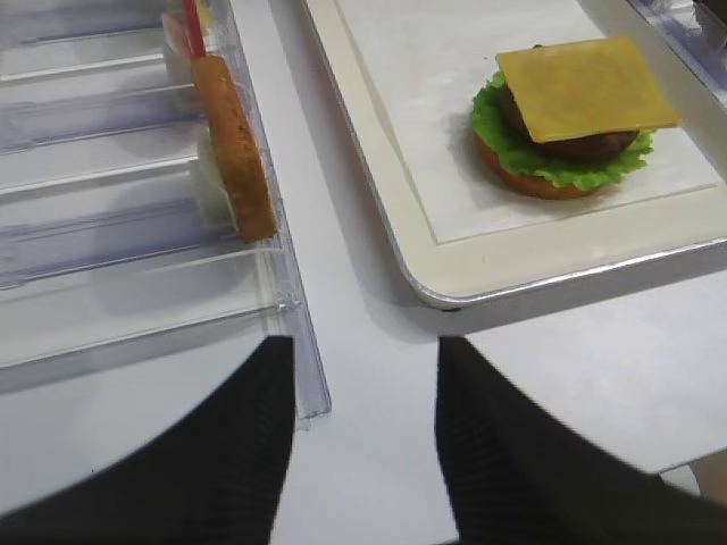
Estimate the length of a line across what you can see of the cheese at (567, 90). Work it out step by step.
Physical span ≈ 8.7 cm
Edge pixels: (516, 97), (656, 80)
Apparent span = √((656 − 516)² + (97 − 80)²) = 141 px
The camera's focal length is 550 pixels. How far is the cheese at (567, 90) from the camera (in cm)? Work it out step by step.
Distance = focal length × physical span ÷ apparent span = 550 × 8.7 ÷ 141 = 33.9 cm
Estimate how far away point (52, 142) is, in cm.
37.1
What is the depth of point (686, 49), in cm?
45.6
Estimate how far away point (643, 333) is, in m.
0.312
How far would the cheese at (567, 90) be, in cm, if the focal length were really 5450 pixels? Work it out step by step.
Distance = focal length × physical span ÷ apparent span = 5450 × 8.7 ÷ 141 = 336.3 cm
